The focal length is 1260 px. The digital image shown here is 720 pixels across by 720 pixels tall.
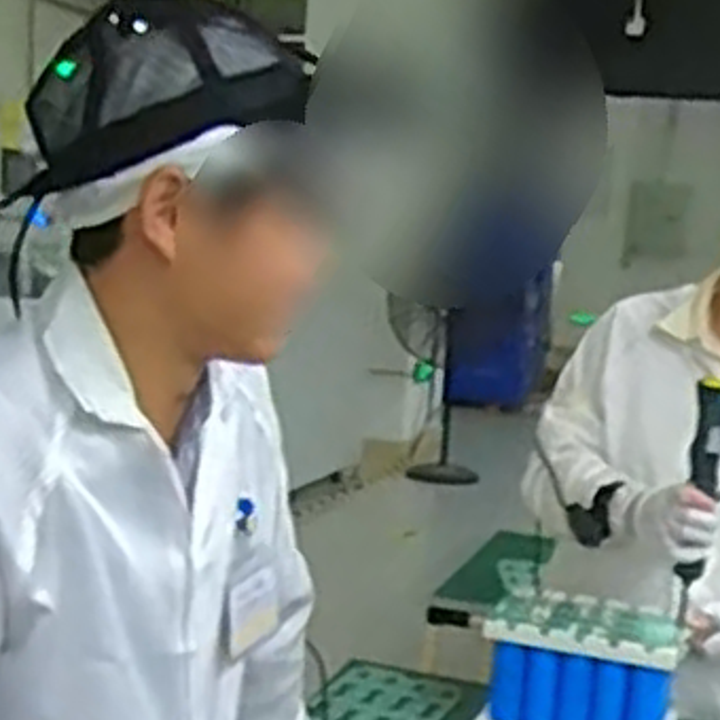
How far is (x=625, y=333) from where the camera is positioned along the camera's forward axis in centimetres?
198.9

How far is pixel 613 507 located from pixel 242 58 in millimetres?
1082

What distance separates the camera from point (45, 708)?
0.853m

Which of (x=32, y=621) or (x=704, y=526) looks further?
(x=704, y=526)

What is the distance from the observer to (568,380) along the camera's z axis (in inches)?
79.01

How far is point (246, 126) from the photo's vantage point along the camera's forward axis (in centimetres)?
91.3

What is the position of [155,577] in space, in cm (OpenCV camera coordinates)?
(-15.6, 16.5, 94.5)

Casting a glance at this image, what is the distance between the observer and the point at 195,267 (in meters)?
0.915

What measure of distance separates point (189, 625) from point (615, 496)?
3.187 feet

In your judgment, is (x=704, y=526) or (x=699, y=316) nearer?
(x=704, y=526)

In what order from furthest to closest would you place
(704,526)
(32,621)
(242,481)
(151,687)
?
(704,526) > (242,481) > (151,687) > (32,621)

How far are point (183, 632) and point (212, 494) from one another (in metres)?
0.115

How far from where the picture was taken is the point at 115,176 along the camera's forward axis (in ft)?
2.892

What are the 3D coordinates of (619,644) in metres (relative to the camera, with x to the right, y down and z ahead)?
(0.340, 0.374, 1.634)

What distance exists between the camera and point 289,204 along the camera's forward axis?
37.04 inches

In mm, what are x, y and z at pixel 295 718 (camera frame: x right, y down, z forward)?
(-64, 355, 1217)

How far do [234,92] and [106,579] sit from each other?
0.356 meters

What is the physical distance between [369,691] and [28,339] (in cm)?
108.1

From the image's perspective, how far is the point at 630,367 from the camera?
1.957 meters

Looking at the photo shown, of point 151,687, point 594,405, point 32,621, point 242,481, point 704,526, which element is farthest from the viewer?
point 594,405

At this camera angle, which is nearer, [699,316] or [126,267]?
[126,267]

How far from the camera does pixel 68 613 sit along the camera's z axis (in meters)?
0.836

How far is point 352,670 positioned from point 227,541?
0.932 meters
